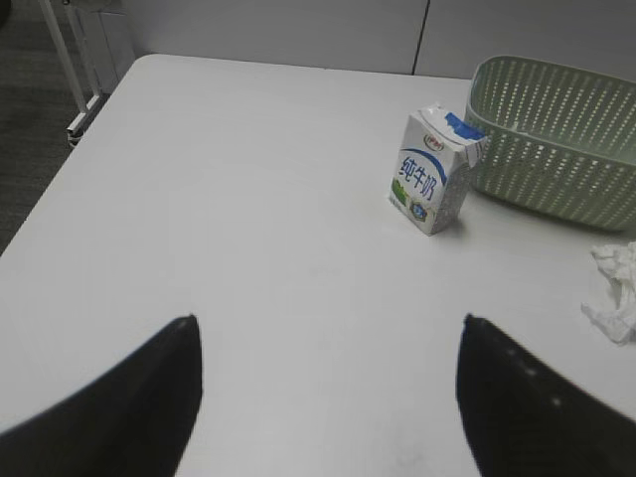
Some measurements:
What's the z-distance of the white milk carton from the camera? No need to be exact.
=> approx. 432 mm
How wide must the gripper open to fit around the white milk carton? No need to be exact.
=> approx. 71 mm
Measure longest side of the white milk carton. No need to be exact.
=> approx. 112 mm
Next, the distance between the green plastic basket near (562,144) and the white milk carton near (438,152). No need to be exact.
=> approx. 260 mm
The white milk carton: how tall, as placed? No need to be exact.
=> approx. 108 mm
